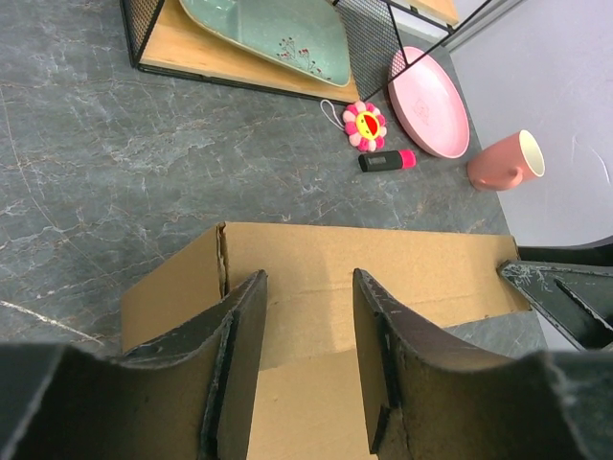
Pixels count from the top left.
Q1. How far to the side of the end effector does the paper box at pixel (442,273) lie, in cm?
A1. right: 8.2

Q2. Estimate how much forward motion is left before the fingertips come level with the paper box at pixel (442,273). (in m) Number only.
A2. 0.046

